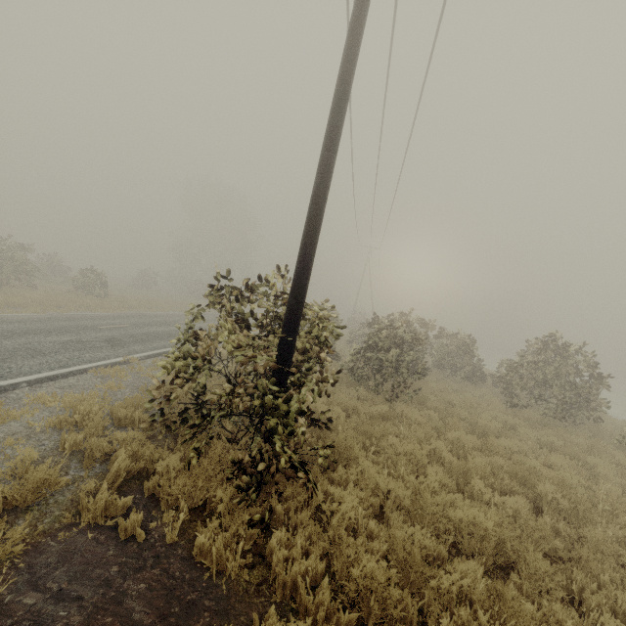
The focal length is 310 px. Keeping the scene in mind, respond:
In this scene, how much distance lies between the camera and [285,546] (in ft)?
13.5

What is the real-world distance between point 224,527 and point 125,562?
115 cm

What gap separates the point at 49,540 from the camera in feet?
12.3

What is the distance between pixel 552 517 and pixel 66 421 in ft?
31.0

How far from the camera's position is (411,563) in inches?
155

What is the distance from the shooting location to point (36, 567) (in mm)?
3430

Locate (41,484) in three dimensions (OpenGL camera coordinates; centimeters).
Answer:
(-344, -218, -397)

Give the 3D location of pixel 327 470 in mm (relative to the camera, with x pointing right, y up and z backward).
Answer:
(269, -2997, -5938)

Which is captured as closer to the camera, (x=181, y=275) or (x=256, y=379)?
(x=256, y=379)

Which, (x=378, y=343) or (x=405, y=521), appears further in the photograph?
(x=378, y=343)

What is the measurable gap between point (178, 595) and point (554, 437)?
36.2ft

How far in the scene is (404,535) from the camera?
4.50 meters

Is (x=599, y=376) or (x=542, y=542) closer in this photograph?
(x=542, y=542)

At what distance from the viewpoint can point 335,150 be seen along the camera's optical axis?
4.68 meters

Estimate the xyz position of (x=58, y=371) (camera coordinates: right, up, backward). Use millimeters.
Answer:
(-6570, -1501, -8070)

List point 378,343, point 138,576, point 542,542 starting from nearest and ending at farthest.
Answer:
point 138,576, point 542,542, point 378,343

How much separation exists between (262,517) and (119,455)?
2.62 metres

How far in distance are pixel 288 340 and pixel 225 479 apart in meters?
2.42

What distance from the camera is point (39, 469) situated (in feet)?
12.8

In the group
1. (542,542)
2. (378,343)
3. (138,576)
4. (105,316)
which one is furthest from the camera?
(105,316)

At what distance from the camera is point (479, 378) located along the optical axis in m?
17.7

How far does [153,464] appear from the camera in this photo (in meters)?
5.28

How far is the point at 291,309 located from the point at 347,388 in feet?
26.3
